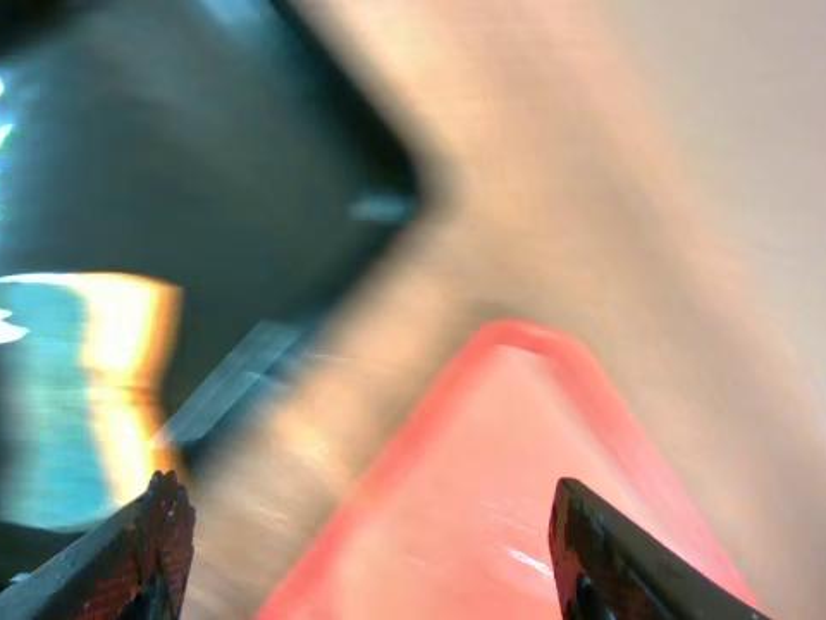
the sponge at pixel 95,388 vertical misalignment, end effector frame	58 millimeters down
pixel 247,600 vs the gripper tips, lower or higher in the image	lower
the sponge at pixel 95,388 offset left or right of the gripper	114 millimeters left
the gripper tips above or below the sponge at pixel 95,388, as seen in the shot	below
